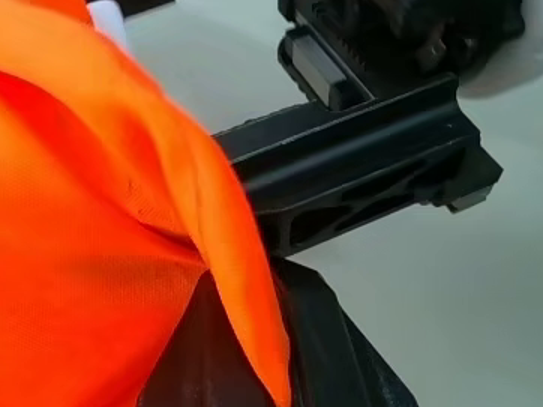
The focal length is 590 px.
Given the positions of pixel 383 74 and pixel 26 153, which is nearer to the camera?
pixel 26 153

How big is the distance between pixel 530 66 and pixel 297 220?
60 mm

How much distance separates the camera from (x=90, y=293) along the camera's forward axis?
0.090 meters

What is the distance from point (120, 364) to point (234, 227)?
38 millimetres

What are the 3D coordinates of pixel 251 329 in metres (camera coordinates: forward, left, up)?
(0.068, 0.002, -0.014)

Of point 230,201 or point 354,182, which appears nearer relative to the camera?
point 230,201

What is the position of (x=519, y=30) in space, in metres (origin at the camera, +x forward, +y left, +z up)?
(0.118, -0.046, 0.032)

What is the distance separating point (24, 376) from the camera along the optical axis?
0.088 m

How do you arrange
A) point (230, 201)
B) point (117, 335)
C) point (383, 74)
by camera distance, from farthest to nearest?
point (383, 74) > point (117, 335) > point (230, 201)

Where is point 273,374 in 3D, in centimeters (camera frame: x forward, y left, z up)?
(6.6, 0.0, -1.9)

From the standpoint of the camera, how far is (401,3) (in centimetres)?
10.4

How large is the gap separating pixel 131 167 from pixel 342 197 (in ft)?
0.125

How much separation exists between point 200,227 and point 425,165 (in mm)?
52

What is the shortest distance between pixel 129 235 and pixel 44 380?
0.027 metres

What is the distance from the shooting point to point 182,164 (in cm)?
7.3

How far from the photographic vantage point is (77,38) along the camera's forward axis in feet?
0.262

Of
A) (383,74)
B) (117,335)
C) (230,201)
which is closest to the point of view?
(230,201)

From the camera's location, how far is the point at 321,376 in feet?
0.213

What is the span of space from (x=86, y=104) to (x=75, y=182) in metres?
0.015

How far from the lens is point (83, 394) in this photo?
9.2cm

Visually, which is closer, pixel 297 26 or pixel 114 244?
pixel 114 244

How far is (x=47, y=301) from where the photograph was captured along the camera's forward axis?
88 mm

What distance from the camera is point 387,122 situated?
10.7 cm
